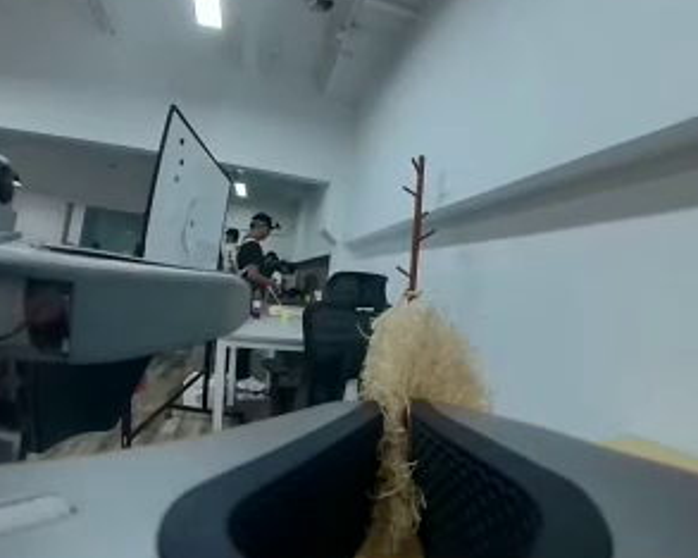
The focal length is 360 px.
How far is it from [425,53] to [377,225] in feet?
3.847

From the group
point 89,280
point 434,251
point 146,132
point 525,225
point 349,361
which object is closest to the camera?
point 89,280

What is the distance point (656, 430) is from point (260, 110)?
3882 millimetres

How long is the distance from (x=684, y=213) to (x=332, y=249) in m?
3.421

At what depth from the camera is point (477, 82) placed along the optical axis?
1303 mm

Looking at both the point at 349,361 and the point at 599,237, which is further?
the point at 349,361

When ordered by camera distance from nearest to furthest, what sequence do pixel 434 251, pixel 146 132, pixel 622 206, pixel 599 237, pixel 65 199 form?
pixel 622 206 < pixel 599 237 < pixel 434 251 < pixel 146 132 < pixel 65 199

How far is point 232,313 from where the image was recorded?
0.468 ft

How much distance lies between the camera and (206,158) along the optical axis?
6.071ft

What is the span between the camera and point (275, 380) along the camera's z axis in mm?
1821

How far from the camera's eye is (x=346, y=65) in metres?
2.976

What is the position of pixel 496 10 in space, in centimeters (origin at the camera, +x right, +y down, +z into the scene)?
(59.8, -111.5, 116.6)

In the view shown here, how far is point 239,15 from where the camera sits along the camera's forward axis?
2677 millimetres

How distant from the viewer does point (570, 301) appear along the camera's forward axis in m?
0.984

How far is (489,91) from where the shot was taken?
1.218 m

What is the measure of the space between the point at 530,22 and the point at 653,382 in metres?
1.214

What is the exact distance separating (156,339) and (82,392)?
0.166 feet

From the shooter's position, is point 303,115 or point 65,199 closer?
point 303,115

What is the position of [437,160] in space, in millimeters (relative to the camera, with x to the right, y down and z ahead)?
(422, -569, 1634)

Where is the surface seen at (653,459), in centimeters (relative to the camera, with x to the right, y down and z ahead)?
(64.0, 42.1, 59.2)

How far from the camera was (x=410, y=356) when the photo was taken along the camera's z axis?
12.3cm

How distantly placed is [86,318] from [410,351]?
10.4 centimetres

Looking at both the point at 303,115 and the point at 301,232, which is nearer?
the point at 303,115
